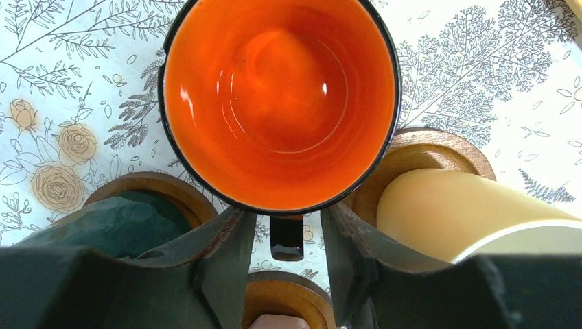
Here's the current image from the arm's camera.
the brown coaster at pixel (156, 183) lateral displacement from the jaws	Left by 9.2 cm.
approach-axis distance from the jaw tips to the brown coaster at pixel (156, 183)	4.1 cm.
